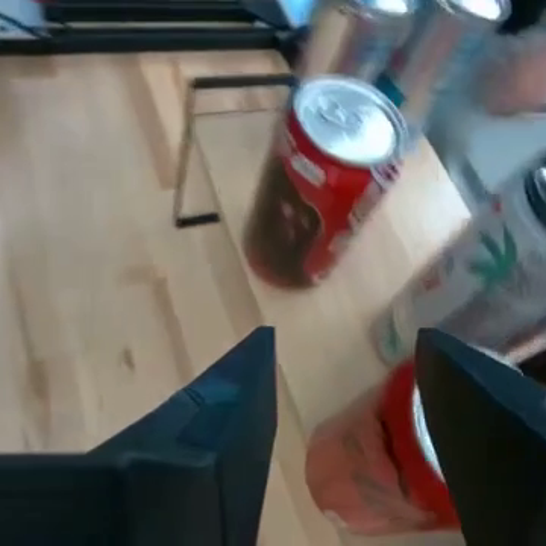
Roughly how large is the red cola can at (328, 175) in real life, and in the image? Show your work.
True span ≈ 12.4 cm
Edge pixels: (293, 287), (359, 80)
Span in the image = sqrt((359 - 293)^2 + (287 - 80)^2) = 217 px
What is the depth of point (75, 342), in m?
0.407
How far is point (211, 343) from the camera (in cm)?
44.0
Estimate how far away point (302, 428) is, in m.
0.281
